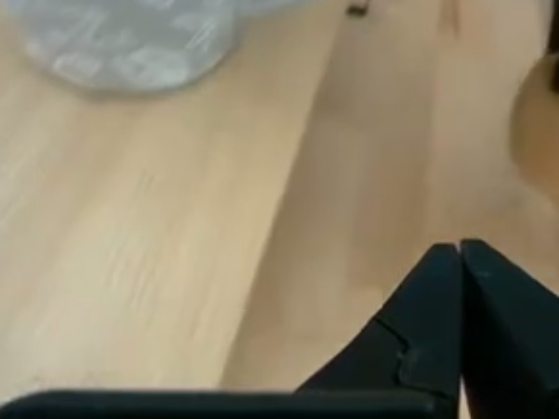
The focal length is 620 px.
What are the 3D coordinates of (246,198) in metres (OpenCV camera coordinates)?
(-0.011, -0.004, 0.234)

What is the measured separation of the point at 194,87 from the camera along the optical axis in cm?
26.0

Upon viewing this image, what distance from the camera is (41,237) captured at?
220 millimetres

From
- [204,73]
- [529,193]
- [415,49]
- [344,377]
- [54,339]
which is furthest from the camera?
[415,49]

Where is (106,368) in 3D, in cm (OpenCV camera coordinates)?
(-5.0, 4.7, 19.9)

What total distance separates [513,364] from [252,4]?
208mm

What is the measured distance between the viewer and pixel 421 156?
439mm

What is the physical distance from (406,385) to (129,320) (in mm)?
159

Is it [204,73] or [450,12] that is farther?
[450,12]

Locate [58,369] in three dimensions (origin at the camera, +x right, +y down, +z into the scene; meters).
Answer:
(-0.063, 0.046, 0.198)

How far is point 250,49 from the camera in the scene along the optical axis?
275 millimetres

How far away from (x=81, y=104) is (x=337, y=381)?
0.213 meters

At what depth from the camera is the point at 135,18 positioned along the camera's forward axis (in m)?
0.214

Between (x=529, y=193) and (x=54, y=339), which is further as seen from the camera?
(x=529, y=193)

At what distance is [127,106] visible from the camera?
0.252 m

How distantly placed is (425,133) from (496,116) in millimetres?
66

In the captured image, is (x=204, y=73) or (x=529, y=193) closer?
(x=204, y=73)

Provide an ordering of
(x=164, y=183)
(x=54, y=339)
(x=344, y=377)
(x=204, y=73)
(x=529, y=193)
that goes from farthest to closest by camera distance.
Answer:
(x=529, y=193)
(x=204, y=73)
(x=164, y=183)
(x=54, y=339)
(x=344, y=377)

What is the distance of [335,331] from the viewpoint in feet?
1.195

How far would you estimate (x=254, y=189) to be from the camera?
0.236m

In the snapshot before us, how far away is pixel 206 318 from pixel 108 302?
0.031 metres

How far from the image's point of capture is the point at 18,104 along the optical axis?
24.9 cm
